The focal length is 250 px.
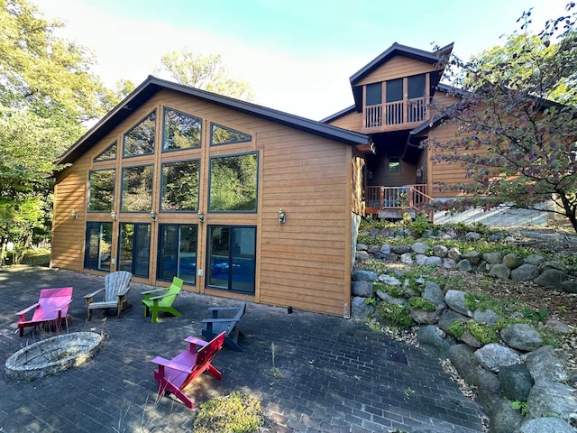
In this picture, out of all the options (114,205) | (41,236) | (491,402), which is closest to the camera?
(491,402)

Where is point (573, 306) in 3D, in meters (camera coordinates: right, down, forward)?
(4.50, 1.41, 3.89)

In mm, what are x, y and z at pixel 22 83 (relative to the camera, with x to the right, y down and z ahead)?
(-13843, -6910, 12805)

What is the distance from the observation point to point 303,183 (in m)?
6.47

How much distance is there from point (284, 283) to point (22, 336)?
17.3 feet

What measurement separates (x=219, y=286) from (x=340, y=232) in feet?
13.3

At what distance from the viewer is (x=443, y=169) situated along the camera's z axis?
9.93 metres

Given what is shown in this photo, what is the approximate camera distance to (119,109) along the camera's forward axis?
913cm

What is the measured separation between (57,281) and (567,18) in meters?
13.9

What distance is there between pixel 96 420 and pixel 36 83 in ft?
56.0

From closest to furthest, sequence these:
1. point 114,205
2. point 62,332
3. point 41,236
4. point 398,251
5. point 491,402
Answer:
point 491,402, point 62,332, point 398,251, point 114,205, point 41,236

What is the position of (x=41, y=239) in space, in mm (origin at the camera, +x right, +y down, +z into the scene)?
(-13887, 1290, 13828)

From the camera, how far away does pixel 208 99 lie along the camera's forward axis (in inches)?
303

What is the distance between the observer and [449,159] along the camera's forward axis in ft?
14.4

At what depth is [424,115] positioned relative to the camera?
1121 centimetres

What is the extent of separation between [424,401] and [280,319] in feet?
10.6

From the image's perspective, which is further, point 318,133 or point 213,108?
point 213,108

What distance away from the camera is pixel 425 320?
4.82 m

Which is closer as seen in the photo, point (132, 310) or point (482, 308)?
point (482, 308)

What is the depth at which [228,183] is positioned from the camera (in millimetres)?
7586

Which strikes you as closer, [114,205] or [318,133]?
[318,133]

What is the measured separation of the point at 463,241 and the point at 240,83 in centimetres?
1981

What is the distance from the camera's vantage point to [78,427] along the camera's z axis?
8.53ft
